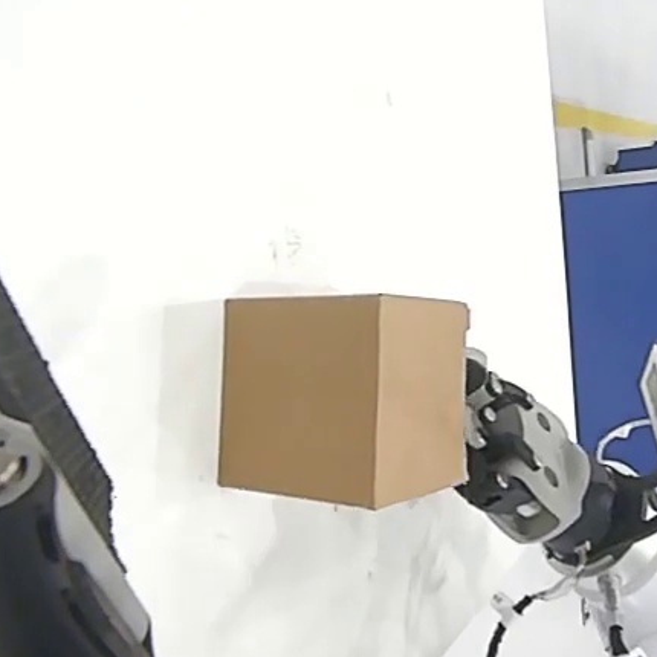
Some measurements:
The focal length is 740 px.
**Question:** What does the carton located at [343, 398] measure across?
**Answer:** The carton located at [343, 398]: about 10.4 centimeters.

**Question:** The carton located at [343, 398] is how far from the camera?
**Answer:** Depth: 28.4 centimeters.

